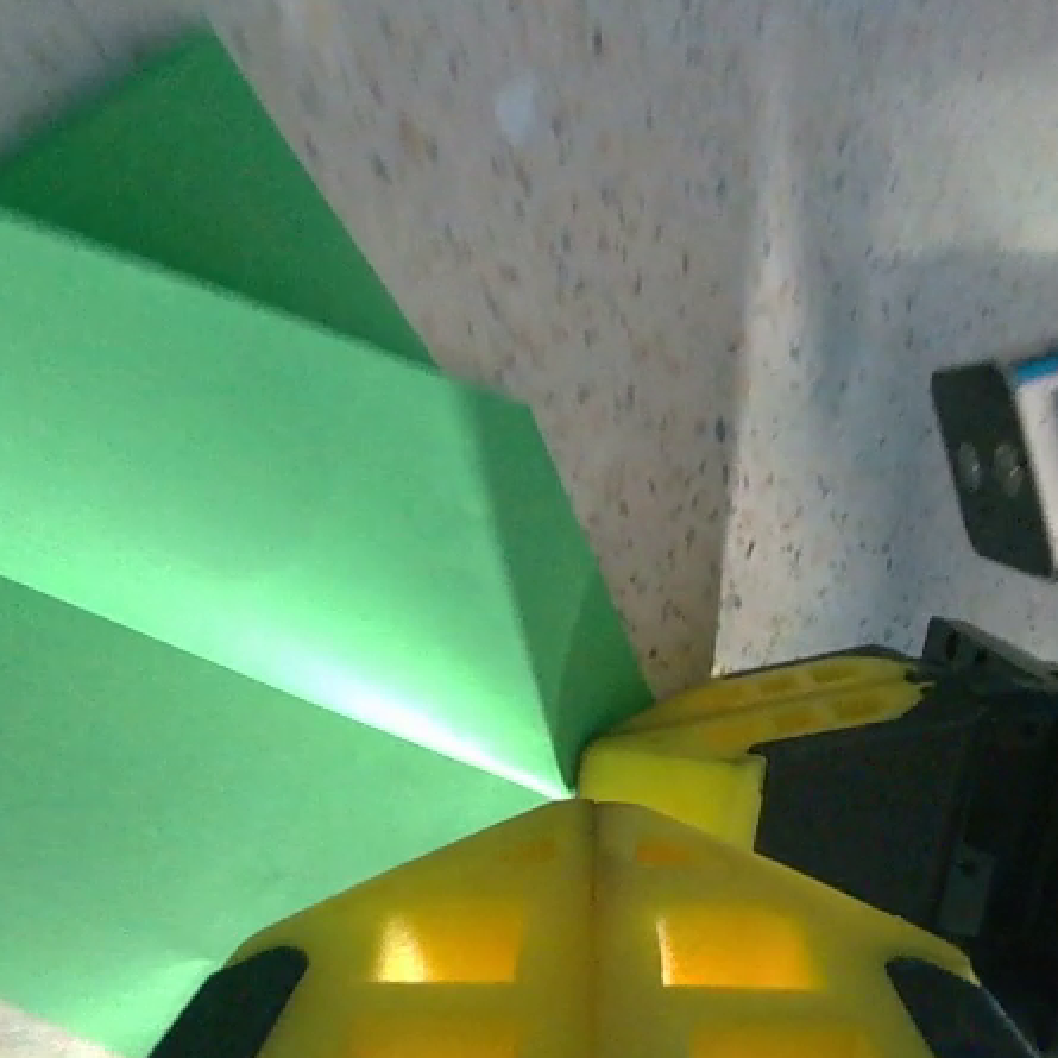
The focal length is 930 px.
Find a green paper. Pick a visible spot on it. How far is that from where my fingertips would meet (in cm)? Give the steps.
Where the fingertips would meet: pixel (592, 856), depth ≈ 9.3 cm
Green paper: pixel (70, 809), depth ≈ 11.5 cm
Forward = object depth - fingertip depth = 11.5 - 9.3 = 2.2 cm
Right of the fingertips ≈ -6.5 cm
Down from the fingertips ≈ 0.2 cm
Distance = √(forward² + right² + down²) = √(2.2² + (-6.5)² + 0.2²) = 6.9 cm
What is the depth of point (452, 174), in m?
0.131
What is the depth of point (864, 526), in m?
0.226
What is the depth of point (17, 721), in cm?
10.9
